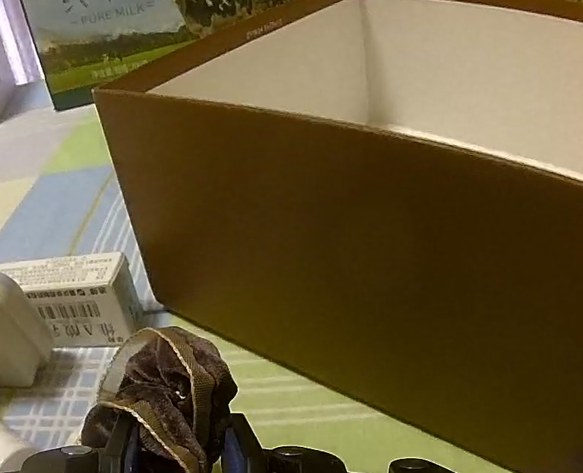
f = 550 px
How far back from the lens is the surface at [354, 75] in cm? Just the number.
39.3
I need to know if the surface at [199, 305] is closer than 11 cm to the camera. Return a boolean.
False
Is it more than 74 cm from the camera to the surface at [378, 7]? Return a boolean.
False
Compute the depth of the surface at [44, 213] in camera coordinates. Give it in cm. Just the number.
37.4
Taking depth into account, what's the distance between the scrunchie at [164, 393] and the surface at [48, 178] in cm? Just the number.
34.6
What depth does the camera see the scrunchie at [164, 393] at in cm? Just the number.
12.4
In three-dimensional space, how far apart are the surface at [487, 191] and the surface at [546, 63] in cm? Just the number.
24.6
